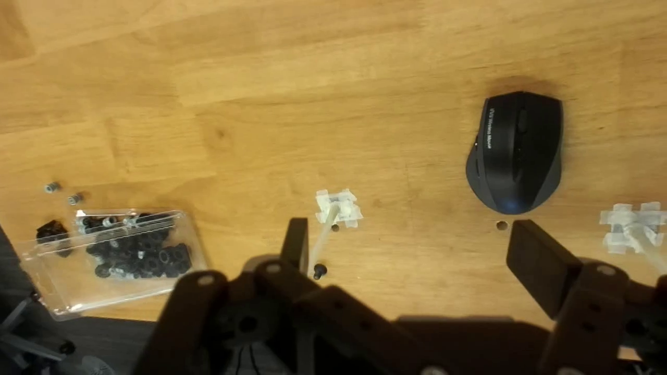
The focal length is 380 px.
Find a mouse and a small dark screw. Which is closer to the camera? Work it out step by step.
Mouse: at (513, 156), depth ≈ 28.5 cm
Small dark screw: at (320, 270), depth ≈ 43.0 cm
Compare the depths: 28.5 < 43.0
Answer: mouse
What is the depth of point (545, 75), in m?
0.291
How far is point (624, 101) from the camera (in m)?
0.283
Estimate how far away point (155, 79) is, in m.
0.392
